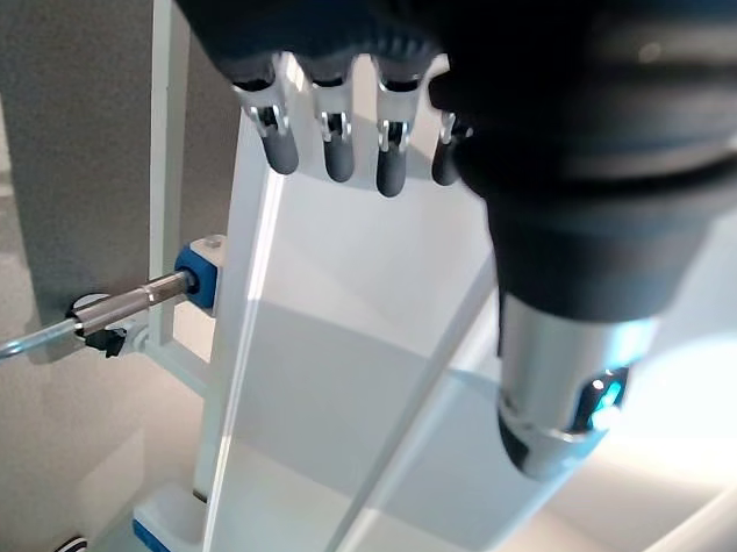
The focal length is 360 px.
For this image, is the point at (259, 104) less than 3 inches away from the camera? no
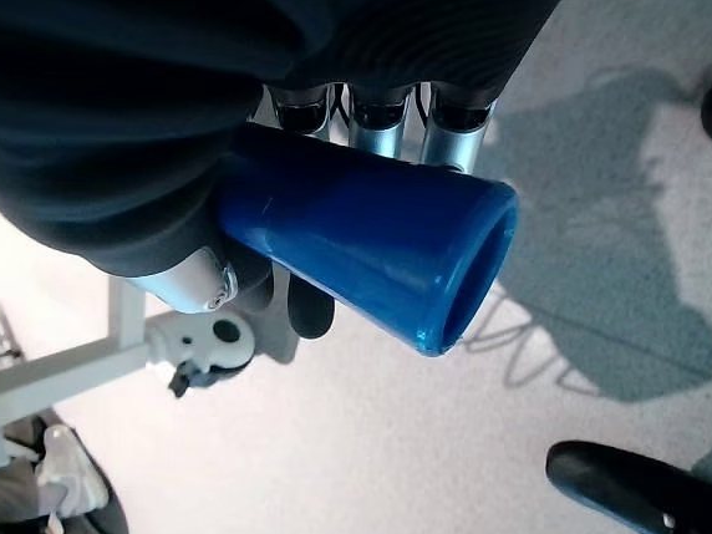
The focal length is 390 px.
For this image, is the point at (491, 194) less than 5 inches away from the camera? yes
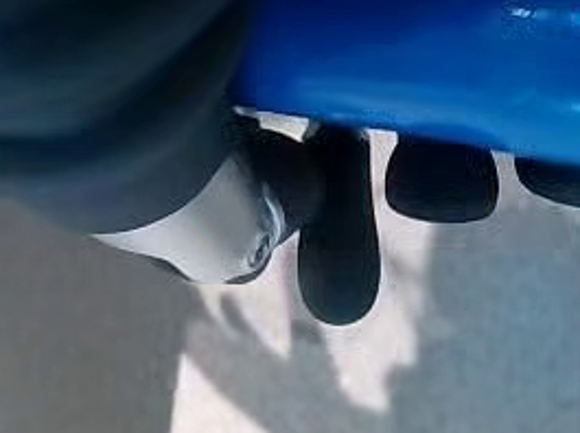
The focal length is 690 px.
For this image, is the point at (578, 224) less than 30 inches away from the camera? yes
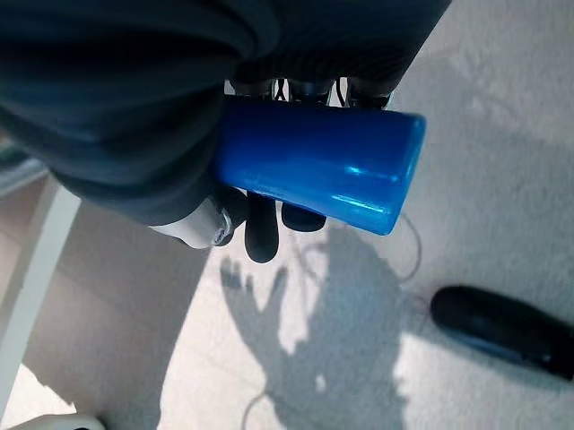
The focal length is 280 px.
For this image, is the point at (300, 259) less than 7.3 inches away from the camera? no
